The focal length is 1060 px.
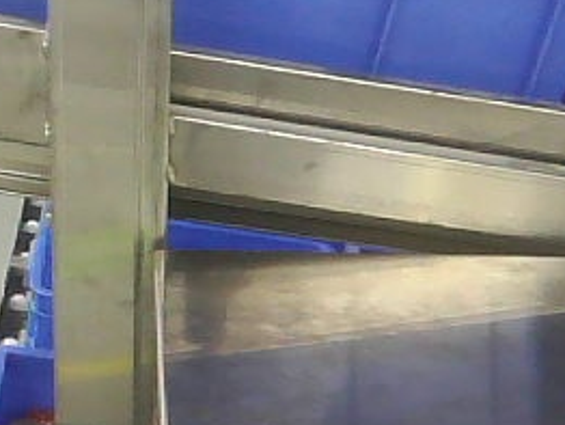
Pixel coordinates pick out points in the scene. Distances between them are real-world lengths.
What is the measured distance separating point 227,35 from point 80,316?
198 millimetres

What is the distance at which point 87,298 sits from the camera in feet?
1.95

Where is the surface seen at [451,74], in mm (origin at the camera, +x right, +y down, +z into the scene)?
(105, -87, 706)

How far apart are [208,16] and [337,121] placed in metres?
0.10

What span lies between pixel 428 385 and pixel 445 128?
241 mm

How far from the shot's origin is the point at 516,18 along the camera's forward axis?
700mm

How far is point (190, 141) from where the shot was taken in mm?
584

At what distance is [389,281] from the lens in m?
0.57

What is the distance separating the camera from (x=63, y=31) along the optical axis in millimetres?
546

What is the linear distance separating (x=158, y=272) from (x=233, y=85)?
133 mm

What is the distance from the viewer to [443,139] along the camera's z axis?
657 mm

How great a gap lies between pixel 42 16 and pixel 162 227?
0.16m

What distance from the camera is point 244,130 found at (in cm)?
58.6

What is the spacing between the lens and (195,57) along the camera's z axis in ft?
2.02

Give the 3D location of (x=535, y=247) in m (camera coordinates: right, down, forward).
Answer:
(0.144, 0.021, 0.652)

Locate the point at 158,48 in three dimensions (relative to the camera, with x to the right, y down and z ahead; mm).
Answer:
(-64, -85, 556)

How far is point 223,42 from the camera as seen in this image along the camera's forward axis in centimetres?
66.6

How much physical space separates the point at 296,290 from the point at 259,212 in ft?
0.31
